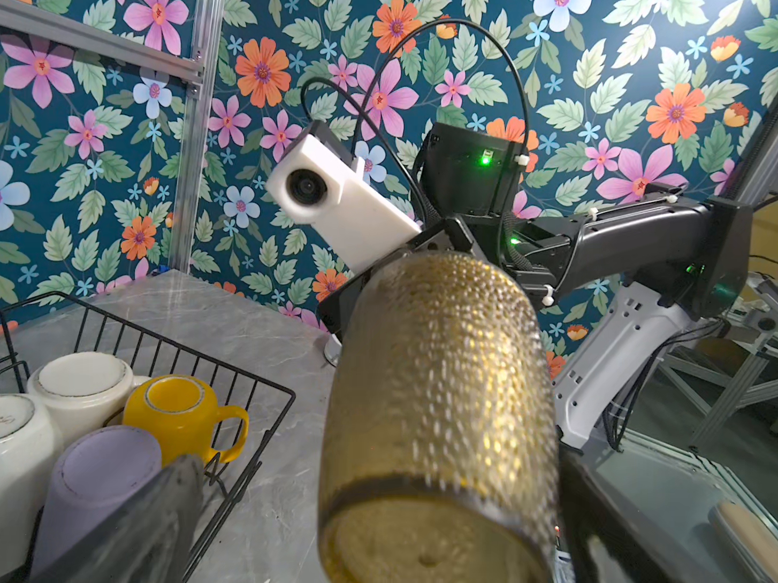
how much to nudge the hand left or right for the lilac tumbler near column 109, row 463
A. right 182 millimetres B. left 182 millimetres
B

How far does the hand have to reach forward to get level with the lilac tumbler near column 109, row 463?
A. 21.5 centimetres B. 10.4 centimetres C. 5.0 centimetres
B

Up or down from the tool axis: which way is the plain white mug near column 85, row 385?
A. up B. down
B

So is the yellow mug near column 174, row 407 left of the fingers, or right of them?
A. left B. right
A

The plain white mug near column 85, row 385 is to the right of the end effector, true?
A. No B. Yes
A

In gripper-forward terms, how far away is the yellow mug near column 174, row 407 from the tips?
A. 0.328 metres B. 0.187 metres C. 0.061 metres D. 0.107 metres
B

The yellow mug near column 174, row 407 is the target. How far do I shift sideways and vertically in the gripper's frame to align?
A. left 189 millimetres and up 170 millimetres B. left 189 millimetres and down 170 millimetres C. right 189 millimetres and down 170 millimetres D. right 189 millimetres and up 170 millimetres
B

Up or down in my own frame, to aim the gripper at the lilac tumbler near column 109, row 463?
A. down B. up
A

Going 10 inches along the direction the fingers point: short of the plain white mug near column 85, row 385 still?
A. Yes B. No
B

